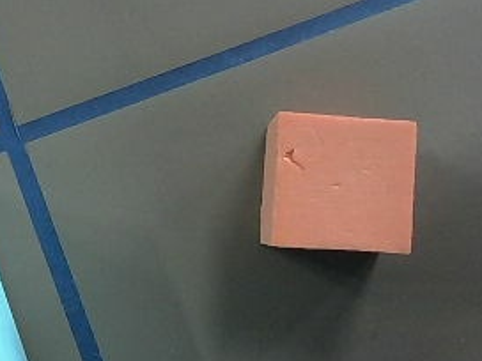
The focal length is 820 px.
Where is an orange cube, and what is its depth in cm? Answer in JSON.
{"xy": [337, 190], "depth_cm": 36.5}
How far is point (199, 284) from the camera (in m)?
0.421
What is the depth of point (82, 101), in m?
0.425
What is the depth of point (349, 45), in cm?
42.8
